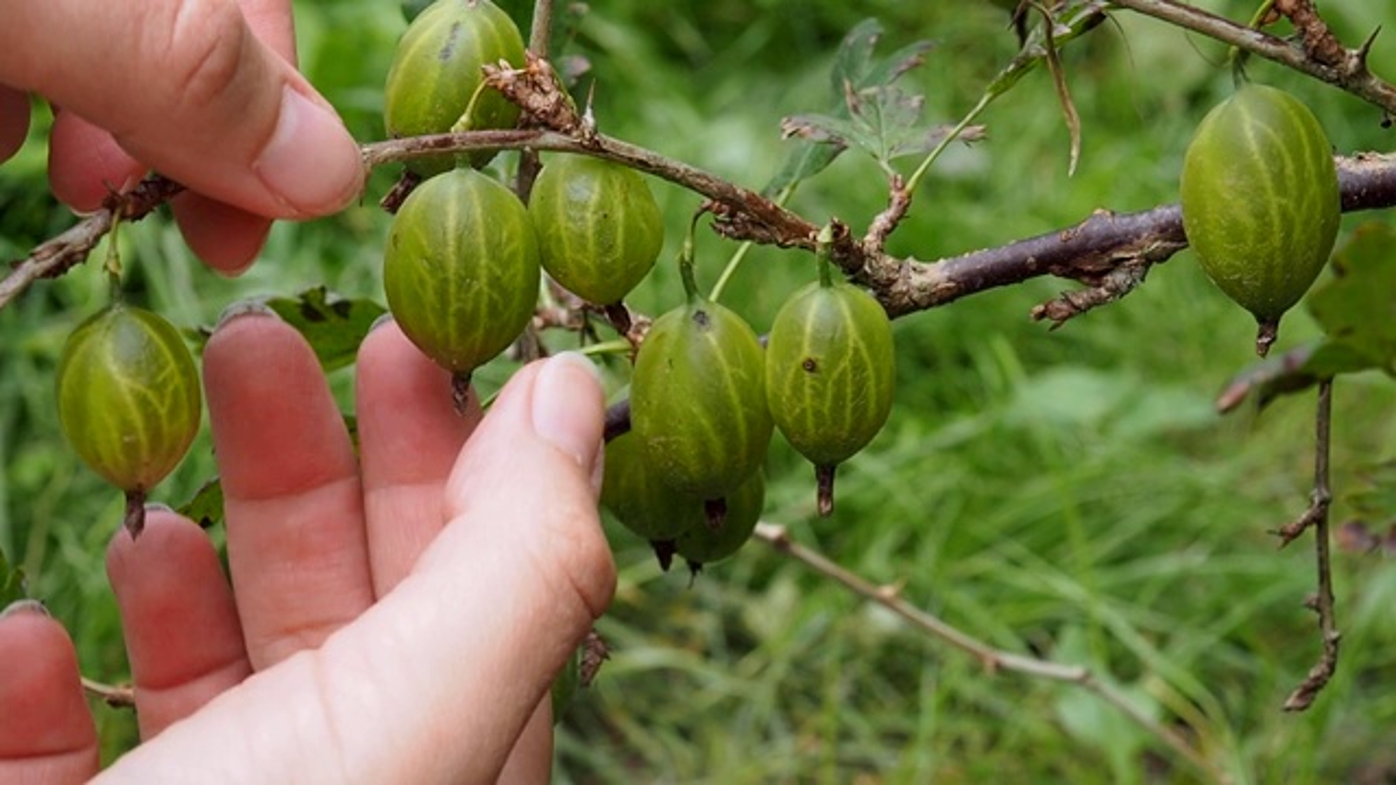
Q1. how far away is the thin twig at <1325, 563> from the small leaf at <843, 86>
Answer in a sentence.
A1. Between the small leaf at <843, 86> and the thin twig at <1325, 563>, the distance is 3.3 inches.

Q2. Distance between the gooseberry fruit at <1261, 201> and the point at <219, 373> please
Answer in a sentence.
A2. The gooseberry fruit at <1261, 201> and the point at <219, 373> are 5.0 inches apart.

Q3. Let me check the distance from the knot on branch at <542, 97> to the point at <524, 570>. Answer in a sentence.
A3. The point at <524, 570> lies at a distance from the knot on branch at <542, 97> of about 1.9 inches.

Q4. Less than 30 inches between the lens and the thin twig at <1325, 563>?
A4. Yes

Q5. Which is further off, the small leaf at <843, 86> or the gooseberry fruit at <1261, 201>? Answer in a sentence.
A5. Comparing the gooseberry fruit at <1261, 201> and the small leaf at <843, 86>, the more distant object is the small leaf.

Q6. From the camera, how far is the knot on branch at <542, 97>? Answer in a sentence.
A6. From the viewpoint of this photo, the knot on branch at <542, 97> is 11.2 inches away.

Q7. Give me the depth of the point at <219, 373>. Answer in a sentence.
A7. From the lens, the point at <219, 373> is about 12.9 inches away.

